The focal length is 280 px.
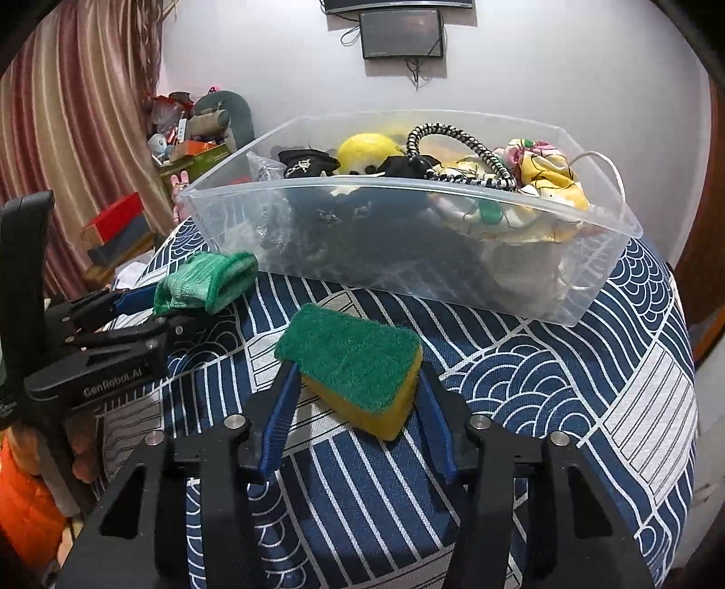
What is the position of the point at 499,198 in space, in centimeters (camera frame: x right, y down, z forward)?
(5.3, -3.8, 8.8)

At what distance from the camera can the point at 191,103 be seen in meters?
1.300

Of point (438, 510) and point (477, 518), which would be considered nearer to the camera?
point (477, 518)

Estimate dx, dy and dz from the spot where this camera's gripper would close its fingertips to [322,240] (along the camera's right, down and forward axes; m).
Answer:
(-0.018, -0.069, 0.018)

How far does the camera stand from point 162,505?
0.042m

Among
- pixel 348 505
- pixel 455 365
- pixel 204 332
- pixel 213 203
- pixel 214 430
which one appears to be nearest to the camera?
pixel 214 430

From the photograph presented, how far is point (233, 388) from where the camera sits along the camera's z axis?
14.5 cm

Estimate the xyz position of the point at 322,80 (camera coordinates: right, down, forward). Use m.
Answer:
(-0.176, -1.209, 1.178)

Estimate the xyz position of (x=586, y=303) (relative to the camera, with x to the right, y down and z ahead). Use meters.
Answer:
(0.118, 0.001, 0.107)

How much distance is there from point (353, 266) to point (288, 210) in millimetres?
47

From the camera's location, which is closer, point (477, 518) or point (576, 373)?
point (477, 518)

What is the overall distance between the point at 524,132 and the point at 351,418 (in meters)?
0.247

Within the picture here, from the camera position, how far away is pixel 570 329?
12.2cm

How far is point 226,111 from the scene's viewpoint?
4.161 feet

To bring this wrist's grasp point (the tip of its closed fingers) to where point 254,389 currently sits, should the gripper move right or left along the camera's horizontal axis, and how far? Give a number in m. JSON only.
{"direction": "left", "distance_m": 0.056}

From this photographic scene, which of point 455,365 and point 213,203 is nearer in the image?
point 455,365

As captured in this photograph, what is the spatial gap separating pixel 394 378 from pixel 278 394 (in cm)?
4.2

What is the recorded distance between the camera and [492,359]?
126mm

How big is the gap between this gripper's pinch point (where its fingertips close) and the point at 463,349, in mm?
56

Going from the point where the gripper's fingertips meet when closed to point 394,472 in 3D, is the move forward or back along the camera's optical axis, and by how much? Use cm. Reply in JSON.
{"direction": "back", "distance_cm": 2.6}

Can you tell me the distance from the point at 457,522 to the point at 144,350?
0.157 m

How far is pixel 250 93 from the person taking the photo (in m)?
1.291

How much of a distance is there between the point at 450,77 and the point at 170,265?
58.00 inches

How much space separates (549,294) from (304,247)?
13.5 cm

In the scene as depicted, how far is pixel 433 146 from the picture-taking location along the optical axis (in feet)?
0.701

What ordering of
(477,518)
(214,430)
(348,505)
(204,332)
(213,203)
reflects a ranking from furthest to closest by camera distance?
(204,332), (213,203), (348,505), (214,430), (477,518)

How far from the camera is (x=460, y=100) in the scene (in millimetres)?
1075
